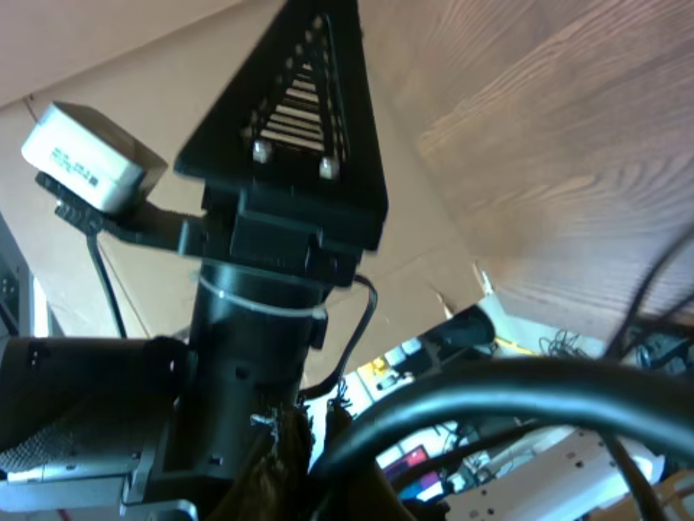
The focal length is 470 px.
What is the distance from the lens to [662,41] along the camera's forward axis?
405 mm

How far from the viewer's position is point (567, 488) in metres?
0.422

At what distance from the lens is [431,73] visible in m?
0.769

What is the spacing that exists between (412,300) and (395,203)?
0.213 m

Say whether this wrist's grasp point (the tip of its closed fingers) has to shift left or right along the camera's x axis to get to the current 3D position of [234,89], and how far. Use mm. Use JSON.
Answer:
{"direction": "left", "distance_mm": 28}

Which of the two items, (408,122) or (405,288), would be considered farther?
(405,288)

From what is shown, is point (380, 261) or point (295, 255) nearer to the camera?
point (295, 255)

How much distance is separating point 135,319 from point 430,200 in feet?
2.224

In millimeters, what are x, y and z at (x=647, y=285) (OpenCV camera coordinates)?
(360, 30, 578)

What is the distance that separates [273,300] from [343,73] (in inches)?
3.46

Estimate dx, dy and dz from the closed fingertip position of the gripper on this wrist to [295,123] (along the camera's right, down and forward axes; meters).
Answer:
(-0.011, -0.076, 0.049)

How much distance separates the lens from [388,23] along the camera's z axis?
816 millimetres

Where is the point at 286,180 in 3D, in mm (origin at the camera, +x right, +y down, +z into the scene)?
(-18, -24, 137)

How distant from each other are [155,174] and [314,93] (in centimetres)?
8.6

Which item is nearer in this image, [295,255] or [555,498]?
[295,255]

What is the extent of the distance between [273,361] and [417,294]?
855 mm

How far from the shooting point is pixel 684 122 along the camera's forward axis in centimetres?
42.6

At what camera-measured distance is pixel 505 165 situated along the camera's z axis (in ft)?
2.362

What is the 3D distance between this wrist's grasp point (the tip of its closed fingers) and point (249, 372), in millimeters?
105

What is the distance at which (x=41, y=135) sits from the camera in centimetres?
16.4

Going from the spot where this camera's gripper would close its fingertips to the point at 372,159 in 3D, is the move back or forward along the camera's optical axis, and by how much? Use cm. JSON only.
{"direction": "forward", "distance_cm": 4.8}

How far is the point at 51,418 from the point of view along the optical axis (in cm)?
16.6

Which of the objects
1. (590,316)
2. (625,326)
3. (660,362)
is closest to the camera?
(660,362)

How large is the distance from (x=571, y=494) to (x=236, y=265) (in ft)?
1.339

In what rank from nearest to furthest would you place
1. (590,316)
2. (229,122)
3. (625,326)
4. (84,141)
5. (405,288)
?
1. (229,122)
2. (84,141)
3. (625,326)
4. (590,316)
5. (405,288)

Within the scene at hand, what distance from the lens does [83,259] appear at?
0.961 metres

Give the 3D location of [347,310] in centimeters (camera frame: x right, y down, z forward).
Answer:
(0.1, 10.4, 99.0)
